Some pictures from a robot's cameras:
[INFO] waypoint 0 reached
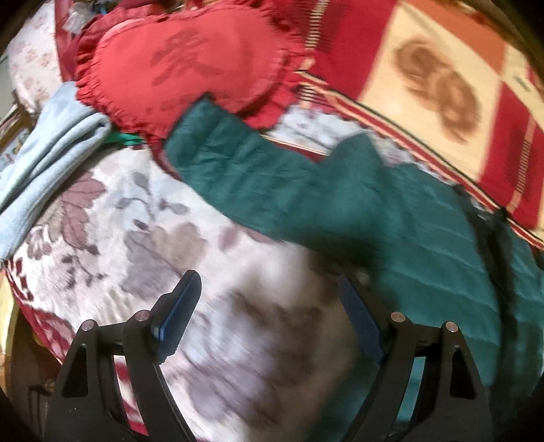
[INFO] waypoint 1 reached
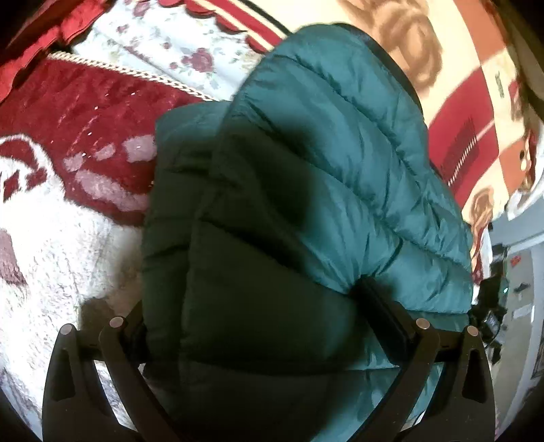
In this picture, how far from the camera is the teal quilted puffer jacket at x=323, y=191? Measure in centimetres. 8.3 cm.
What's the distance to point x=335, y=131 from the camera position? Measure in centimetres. 8.9 cm.
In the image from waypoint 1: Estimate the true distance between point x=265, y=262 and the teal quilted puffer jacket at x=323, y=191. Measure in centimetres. 3.7 cm.
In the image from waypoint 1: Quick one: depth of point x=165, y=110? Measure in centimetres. 14.4 cm.
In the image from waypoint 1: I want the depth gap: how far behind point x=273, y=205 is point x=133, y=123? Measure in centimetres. 5.1 cm.
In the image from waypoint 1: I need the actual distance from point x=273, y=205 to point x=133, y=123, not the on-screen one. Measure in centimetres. 14.2 cm.
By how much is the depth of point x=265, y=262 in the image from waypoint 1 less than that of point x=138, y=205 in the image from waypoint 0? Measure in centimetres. 23.5 cm.
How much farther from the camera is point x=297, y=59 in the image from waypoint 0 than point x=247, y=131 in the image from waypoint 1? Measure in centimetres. 26.8 cm.
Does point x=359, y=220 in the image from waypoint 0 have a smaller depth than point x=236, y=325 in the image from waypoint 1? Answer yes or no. No.
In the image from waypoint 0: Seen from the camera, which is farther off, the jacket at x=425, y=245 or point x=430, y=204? Point x=430, y=204.
